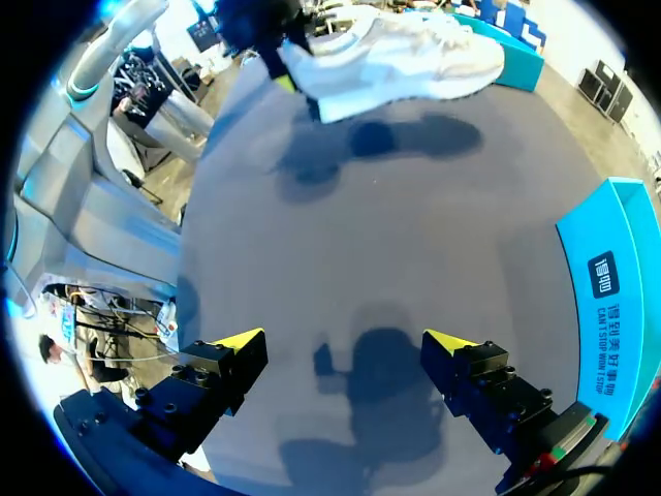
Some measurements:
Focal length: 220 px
Depth of the point at (398, 281) from the viewer in cm? Just the number. 24.4
Could you tell me how far apart the point at (206, 287) and the table at (391, 238) really are in cm? Just the number. 28.3
For this image, is the camera closer to the point at (346, 159) or not, when compared with the point at (512, 238)? nope
distance camera the table at (391, 238)
(in cm) Just the number. 26.1
Can you tell me which is farther away, the point at (206, 287) or the point at (517, 259)? point at (206, 287)
What's the depth to the point at (379, 214) in cm? Just the number. 27.2
